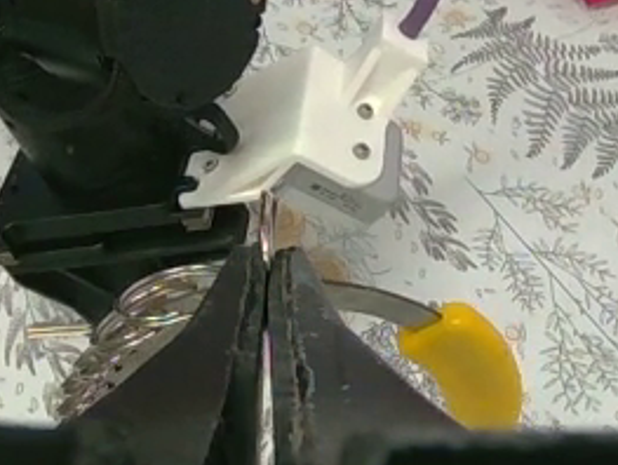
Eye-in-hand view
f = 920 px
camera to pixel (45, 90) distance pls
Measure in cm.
Depth: 29 cm.
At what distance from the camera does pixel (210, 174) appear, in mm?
Depth: 322 mm.
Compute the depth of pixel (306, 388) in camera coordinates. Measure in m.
The depth is 0.09 m.
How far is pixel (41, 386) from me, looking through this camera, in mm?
424 mm, roughly.
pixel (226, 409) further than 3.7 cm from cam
yes
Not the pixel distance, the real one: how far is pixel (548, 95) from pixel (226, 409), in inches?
Around 20 in, point to point.
